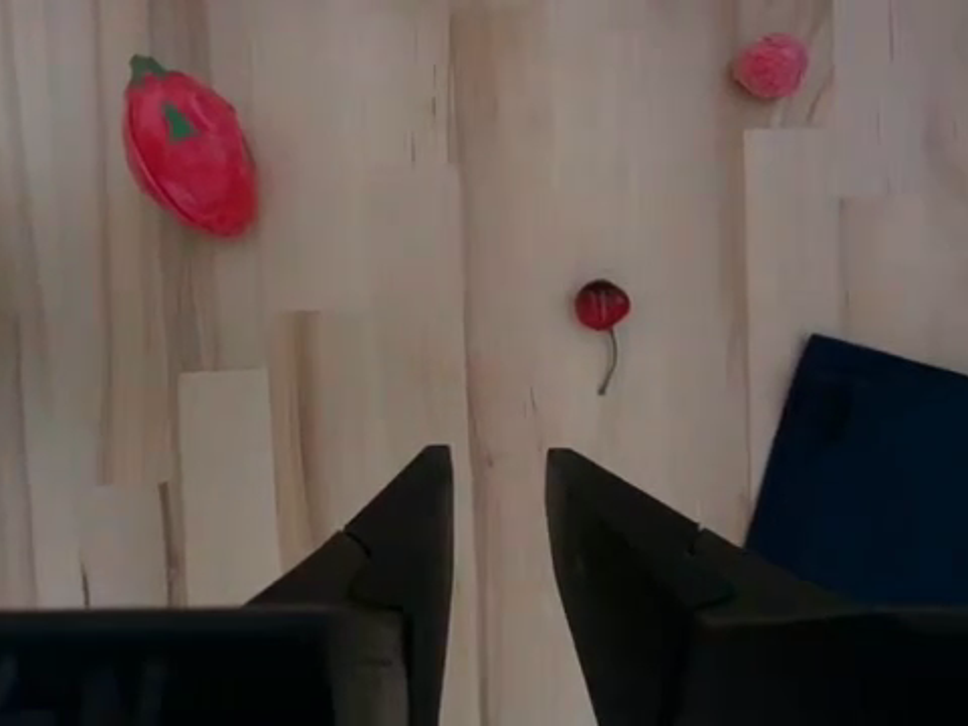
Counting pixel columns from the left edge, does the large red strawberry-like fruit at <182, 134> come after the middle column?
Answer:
no
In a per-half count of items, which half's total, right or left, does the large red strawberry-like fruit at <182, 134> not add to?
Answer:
right
